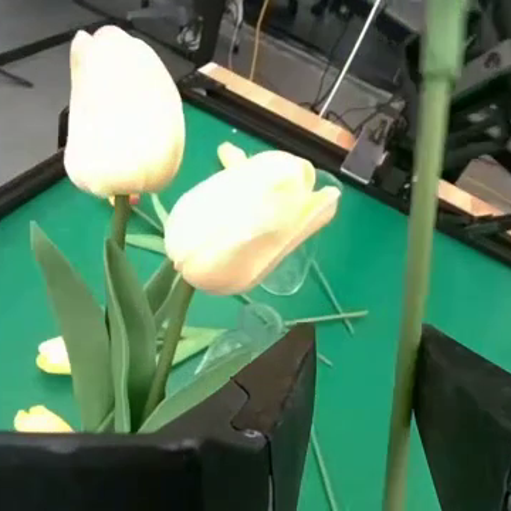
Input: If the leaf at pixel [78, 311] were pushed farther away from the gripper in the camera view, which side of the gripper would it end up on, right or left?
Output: left
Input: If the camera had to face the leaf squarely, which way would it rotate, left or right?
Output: left
